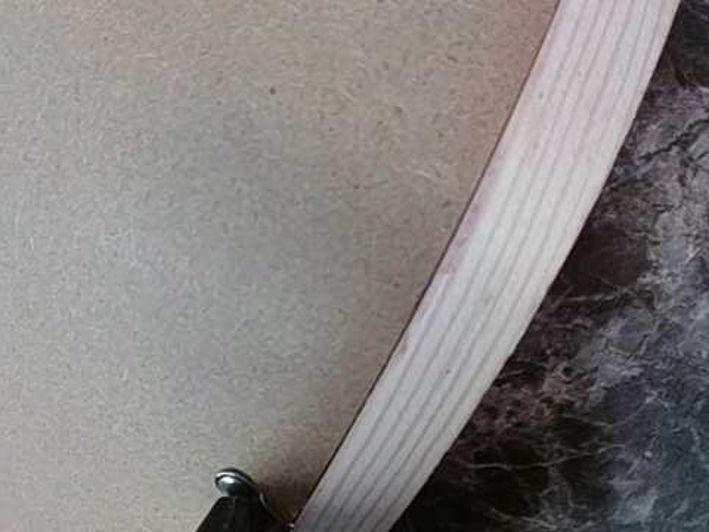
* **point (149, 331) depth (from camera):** 0.094 meters.
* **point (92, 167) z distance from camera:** 0.091 meters.
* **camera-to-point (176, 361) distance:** 0.094 meters.
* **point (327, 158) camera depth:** 0.080 meters.
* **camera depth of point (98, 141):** 0.089 meters.
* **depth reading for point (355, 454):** 0.077 meters.
